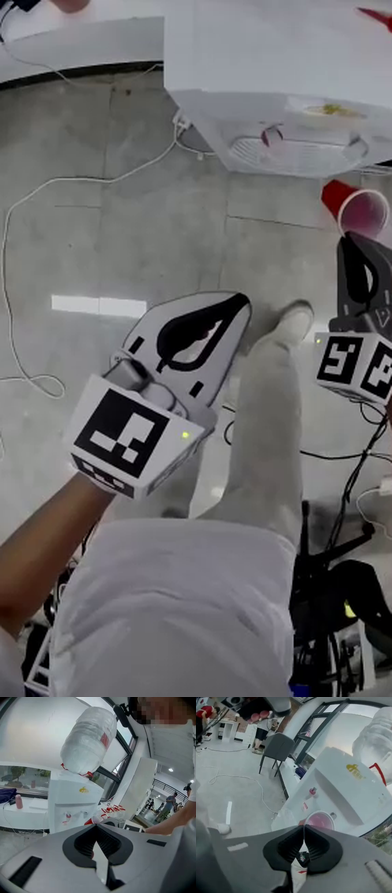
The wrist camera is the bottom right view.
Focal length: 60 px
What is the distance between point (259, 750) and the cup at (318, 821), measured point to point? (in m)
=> ~2.664 meters
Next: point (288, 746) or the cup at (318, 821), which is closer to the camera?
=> It looks like the cup at (318, 821) is nearer.
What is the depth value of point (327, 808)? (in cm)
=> Around 21.4 centimeters.
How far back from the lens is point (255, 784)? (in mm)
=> That's 957 millimeters.
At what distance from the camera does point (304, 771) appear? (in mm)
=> Point (304, 771) sits about 1053 millimeters away.
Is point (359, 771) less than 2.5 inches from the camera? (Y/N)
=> N
